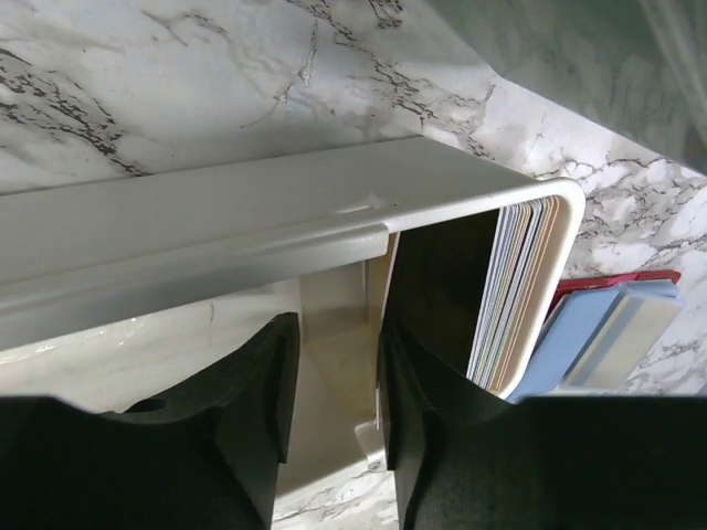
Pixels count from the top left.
* **the point at [326, 43] camera distance:** 12.7 centimeters.
* **real distance the point at [37, 222] to the point at [517, 294]:** 13.2 centimeters.
* **depth to the point at [517, 294]:** 13.9 centimeters.
* **depth reading for the point at [430, 441]:** 6.2 centimeters.
* **range to the point at [37, 222]:** 9.5 centimeters.
